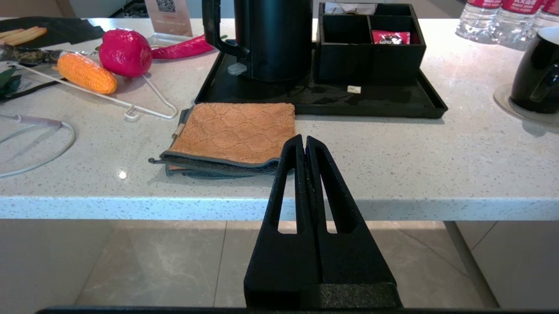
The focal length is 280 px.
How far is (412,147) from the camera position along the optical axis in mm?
362

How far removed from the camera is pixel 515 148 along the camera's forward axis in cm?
36.1

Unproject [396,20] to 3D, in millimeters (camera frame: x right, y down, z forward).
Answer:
(203, -248, 497)

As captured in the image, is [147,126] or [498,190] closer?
[498,190]

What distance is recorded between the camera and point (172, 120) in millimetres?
397

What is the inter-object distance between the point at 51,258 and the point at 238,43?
1016mm

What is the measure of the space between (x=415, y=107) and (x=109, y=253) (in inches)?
51.09

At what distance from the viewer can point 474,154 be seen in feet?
1.159

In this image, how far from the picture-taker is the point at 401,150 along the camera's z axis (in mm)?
357

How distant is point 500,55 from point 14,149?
32.99 inches

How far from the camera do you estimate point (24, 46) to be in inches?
23.17

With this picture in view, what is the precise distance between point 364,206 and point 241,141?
0.154m

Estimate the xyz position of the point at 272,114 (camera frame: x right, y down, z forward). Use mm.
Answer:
(-10, -61, 372)

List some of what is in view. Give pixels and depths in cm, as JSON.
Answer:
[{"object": "orange cloth", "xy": [233, 130], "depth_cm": 34.8}]

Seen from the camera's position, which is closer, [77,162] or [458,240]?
[77,162]

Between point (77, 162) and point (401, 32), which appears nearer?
point (77, 162)

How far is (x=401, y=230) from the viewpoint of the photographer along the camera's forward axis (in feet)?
4.239

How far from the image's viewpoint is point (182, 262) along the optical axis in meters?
1.174
